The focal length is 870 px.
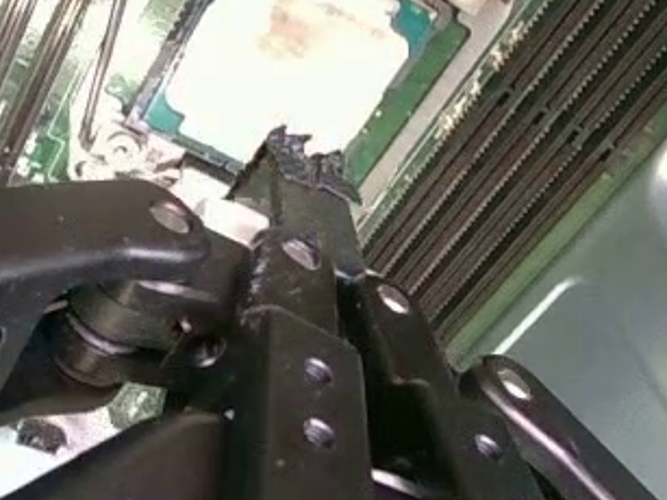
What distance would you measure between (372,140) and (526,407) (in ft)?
0.332

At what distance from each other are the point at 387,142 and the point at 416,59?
0.073 ft

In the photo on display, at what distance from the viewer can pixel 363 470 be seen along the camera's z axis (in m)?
0.082

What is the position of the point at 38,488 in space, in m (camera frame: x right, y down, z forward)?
(-0.024, 0.019, 0.068)

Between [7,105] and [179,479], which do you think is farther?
[7,105]

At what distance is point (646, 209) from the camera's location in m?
0.216

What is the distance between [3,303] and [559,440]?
0.072m

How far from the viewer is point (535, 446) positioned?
0.373ft

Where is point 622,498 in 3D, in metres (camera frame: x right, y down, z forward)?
(0.035, 0.030, 0.110)

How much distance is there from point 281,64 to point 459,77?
0.042m

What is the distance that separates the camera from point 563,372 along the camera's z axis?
0.218 m

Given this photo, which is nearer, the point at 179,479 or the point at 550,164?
the point at 179,479

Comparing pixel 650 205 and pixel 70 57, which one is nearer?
pixel 70 57

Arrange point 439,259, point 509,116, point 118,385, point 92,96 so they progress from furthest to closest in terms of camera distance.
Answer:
1. point 439,259
2. point 509,116
3. point 92,96
4. point 118,385

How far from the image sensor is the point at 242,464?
0.076m

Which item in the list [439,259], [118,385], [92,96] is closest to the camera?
[118,385]

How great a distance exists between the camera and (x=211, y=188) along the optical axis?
0.205 metres

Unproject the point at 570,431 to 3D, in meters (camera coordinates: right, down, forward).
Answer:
(0.031, 0.024, 0.120)

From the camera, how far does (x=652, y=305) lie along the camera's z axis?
0.662 feet

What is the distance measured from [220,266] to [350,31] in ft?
0.274

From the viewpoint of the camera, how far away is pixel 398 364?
0.368 feet

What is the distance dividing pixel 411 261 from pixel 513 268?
1.08 inches

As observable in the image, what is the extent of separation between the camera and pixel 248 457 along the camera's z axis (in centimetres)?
7.5
